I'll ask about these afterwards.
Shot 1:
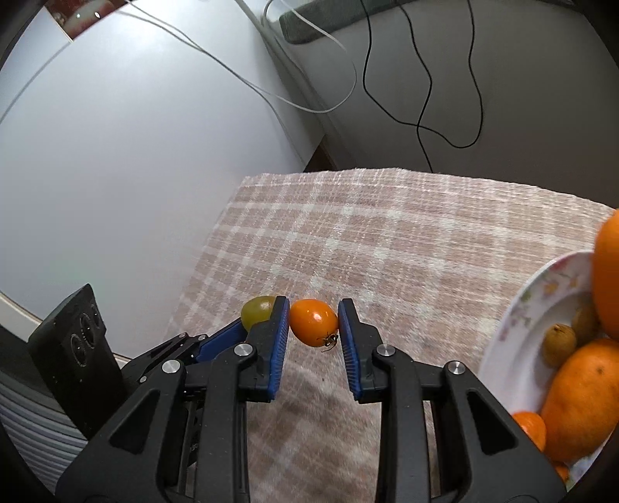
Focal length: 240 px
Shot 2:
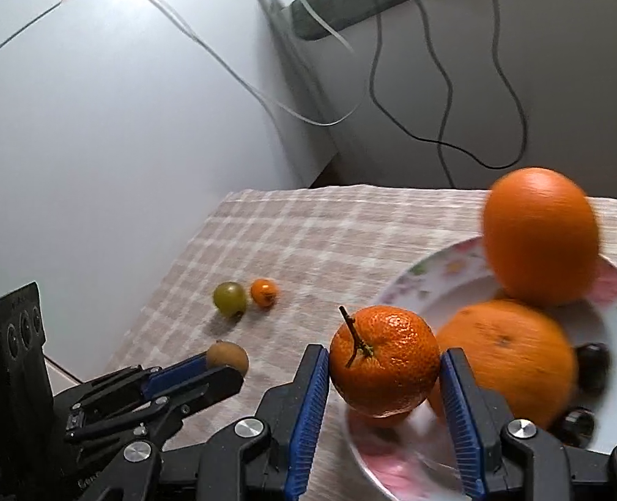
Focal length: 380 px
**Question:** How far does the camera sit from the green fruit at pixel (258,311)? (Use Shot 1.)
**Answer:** Maybe 14.3 centimetres.

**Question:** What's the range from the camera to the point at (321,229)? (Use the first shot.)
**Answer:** 23.8 centimetres from the camera.

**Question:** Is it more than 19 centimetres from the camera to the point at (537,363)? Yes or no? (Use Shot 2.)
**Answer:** no

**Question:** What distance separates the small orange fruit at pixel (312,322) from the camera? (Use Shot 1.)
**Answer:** Approximately 11.8 centimetres.

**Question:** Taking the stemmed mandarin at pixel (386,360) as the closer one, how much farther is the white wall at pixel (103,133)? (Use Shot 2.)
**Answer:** Estimated 32.0 centimetres.

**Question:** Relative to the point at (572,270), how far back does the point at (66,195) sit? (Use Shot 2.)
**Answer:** Around 25.9 centimetres deeper.

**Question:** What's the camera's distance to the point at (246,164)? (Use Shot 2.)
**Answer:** 61.3 centimetres, roughly.

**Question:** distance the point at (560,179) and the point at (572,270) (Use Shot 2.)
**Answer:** Roughly 4.7 centimetres.

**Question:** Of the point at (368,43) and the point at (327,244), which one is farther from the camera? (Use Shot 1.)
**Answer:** The point at (368,43) is further.

